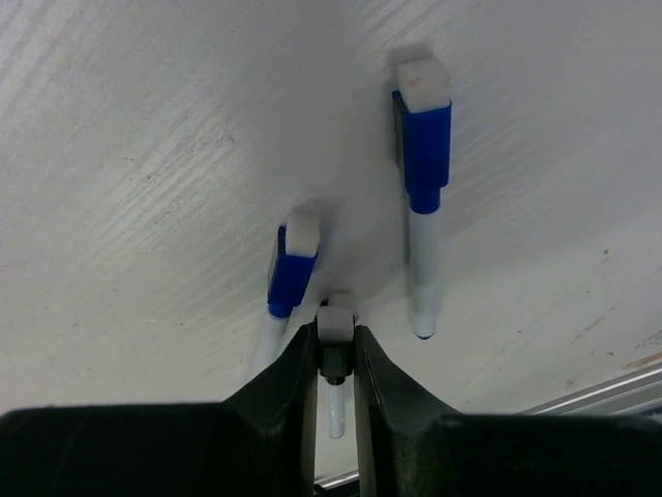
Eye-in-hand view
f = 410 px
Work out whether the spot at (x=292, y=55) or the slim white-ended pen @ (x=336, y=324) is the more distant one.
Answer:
My answer is the slim white-ended pen @ (x=336, y=324).
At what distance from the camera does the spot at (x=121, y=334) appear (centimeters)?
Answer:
Maybe 15.5 centimeters.
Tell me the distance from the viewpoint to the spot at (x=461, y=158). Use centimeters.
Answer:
Somewhere near 11.4 centimeters.
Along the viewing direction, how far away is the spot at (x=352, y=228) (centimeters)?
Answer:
Somewhere near 12.9 centimeters.
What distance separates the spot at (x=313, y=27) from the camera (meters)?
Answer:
Its depth is about 0.087 meters.
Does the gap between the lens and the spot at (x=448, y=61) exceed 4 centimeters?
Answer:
yes
